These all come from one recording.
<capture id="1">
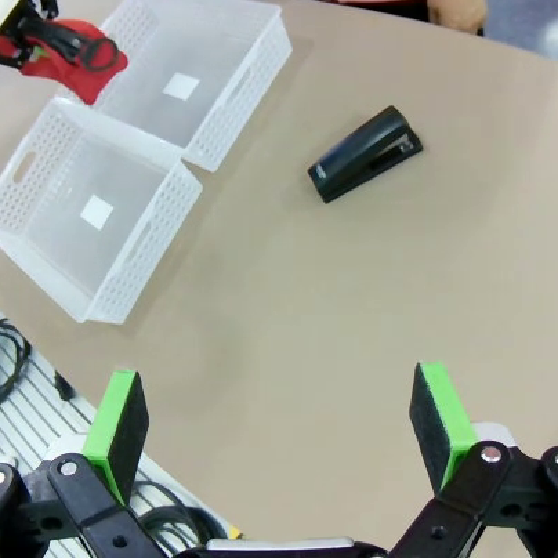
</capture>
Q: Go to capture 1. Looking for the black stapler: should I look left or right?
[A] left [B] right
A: [B] right
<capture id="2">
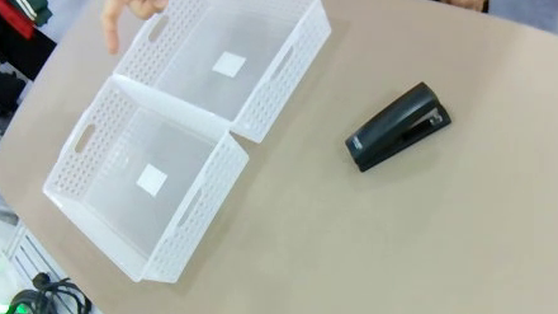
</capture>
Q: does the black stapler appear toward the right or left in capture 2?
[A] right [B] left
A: [A] right
